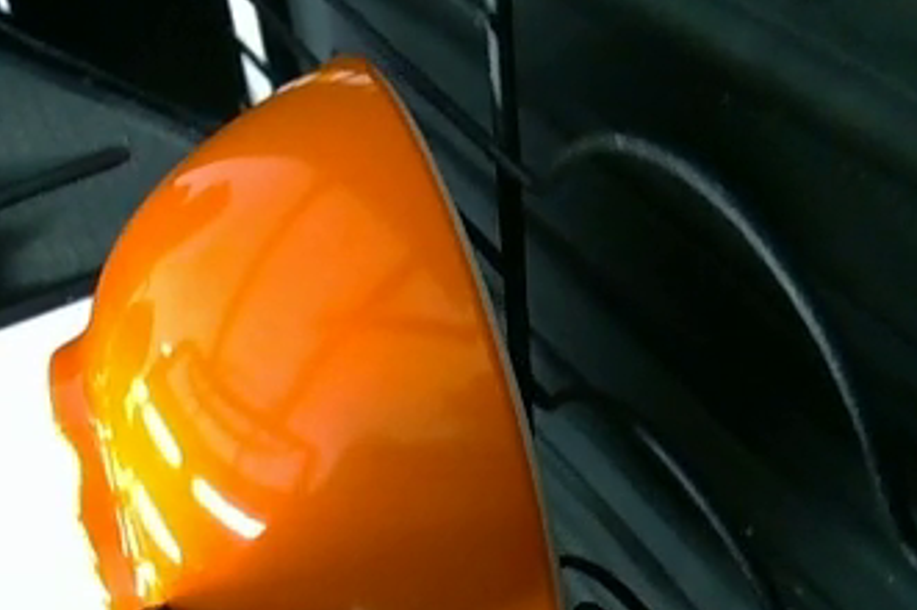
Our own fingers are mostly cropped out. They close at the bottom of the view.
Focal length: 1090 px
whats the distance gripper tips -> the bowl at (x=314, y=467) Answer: 2.9 centimetres
